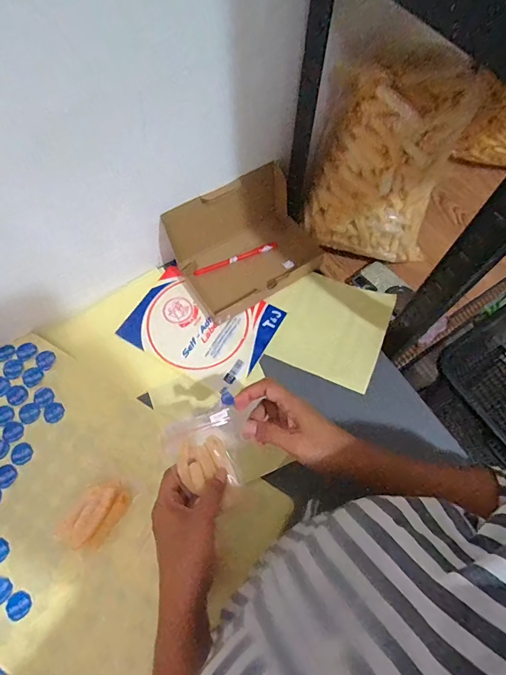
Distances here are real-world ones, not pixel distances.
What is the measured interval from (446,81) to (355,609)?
1.680ft

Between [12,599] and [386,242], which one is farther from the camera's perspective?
[386,242]

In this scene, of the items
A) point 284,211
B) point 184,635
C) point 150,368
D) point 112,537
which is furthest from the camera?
point 284,211

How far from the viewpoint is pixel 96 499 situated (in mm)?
479

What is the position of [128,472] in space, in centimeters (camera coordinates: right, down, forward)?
(-16.3, 17.7, 51.4)

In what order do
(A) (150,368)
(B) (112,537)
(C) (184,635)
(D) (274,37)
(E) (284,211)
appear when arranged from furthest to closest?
(E) (284,211), (A) (150,368), (B) (112,537), (D) (274,37), (C) (184,635)

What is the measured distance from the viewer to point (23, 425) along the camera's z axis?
0.535m

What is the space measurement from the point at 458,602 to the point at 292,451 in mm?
203

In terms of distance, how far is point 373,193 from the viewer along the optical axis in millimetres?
526

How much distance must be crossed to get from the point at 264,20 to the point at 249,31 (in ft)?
0.066

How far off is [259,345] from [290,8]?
393mm

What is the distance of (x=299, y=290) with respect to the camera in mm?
617

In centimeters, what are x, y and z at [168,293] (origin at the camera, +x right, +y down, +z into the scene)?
(-13.2, -6.9, 61.4)

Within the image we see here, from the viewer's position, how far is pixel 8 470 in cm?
51.2

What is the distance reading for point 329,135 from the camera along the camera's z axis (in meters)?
0.531

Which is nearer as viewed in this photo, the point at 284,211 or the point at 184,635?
the point at 184,635

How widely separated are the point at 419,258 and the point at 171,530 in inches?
22.03

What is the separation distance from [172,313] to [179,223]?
0.134 m

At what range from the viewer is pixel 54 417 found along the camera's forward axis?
1.778ft

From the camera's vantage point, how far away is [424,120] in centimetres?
45.4

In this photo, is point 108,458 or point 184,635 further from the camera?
point 108,458

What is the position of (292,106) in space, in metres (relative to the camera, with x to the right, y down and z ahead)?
(0.049, -0.289, 0.490)

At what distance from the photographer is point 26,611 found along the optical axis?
44.9 centimetres
